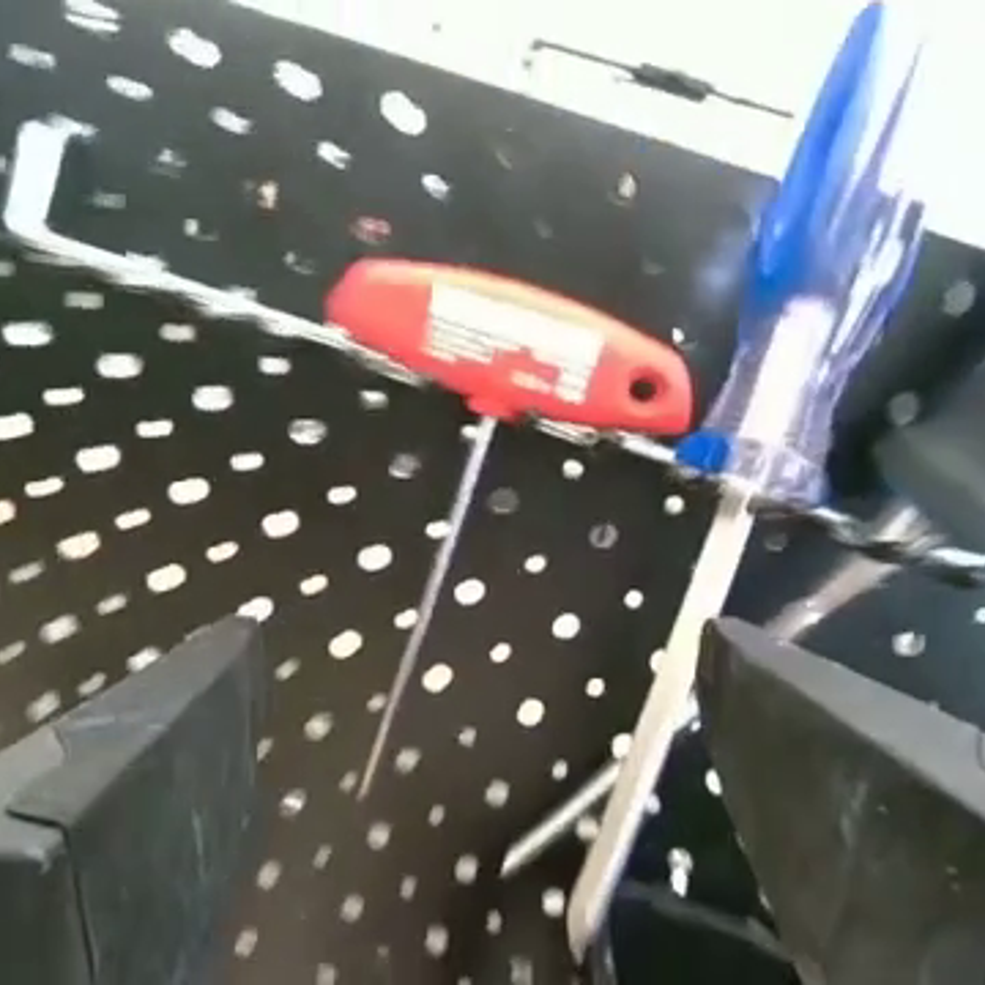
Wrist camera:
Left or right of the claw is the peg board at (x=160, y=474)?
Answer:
left
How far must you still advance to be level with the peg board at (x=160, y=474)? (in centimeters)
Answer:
11.8 centimeters.
